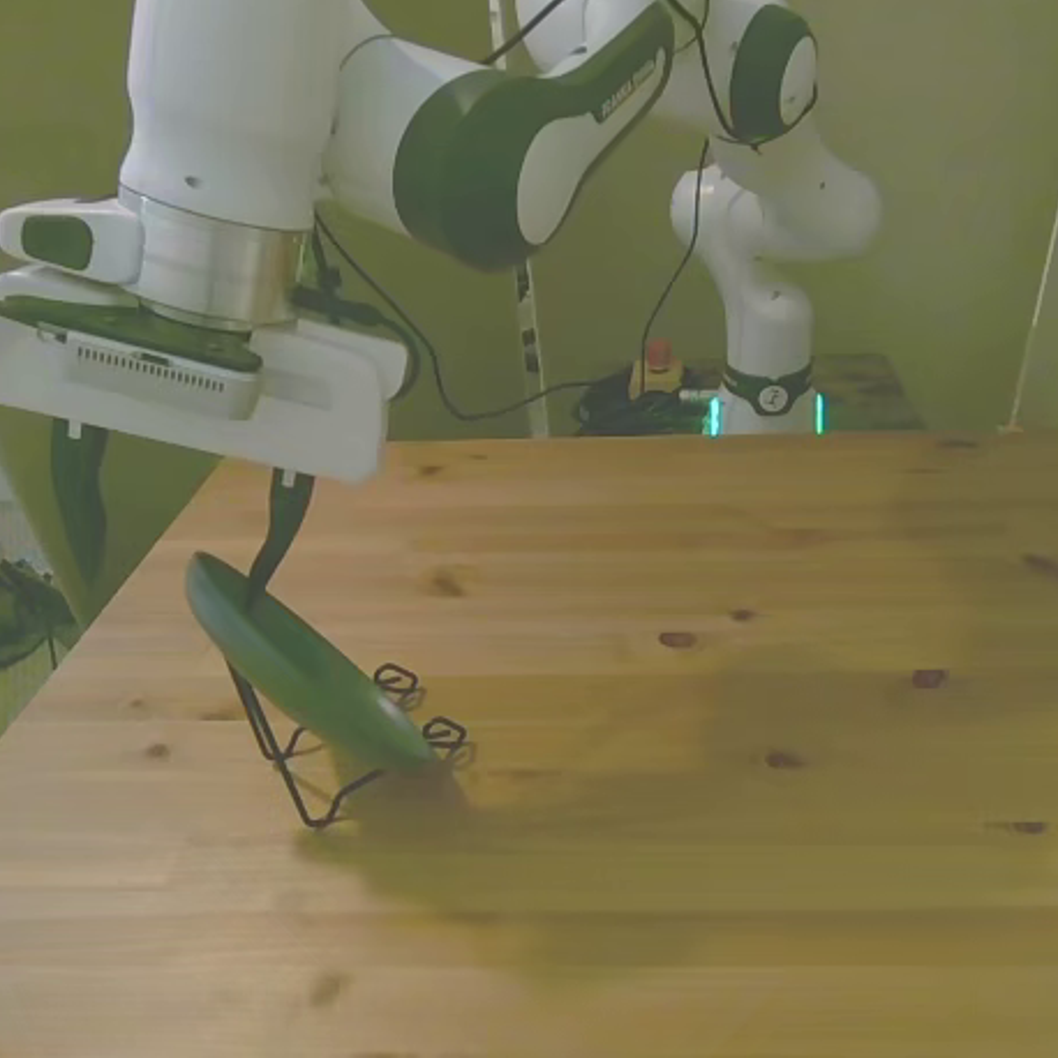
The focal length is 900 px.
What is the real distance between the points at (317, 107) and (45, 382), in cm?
19.5
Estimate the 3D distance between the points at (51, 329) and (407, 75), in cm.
21.4
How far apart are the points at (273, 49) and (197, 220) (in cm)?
8.1
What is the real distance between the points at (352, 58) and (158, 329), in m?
0.165
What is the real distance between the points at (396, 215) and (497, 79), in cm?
8.6
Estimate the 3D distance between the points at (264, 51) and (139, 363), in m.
0.166
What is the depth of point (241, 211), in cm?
40.8
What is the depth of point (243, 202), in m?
0.408
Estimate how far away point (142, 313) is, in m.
0.436
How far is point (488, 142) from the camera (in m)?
0.422
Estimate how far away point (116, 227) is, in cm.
40.6
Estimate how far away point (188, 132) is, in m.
0.391
